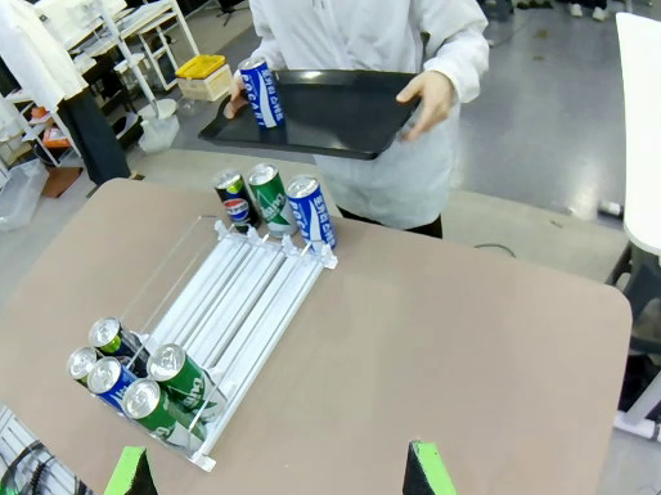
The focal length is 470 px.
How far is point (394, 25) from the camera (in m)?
0.66
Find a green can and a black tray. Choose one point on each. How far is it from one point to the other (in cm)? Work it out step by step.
Green can: pixel (174, 369), depth ~ 53.4 cm
Black tray: pixel (347, 115), depth ~ 76.5 cm
Difference in the image plane ~ 47.1 cm
Depth difference = 76.5 - 53.4 = 23.1 cm
Distance = sqrt(difference in the image plane**2 + depth difference**2) = sqrt(47.1**2 + 23.1**2) = 52.5 cm
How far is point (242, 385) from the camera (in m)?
0.66
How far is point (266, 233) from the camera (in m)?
0.82
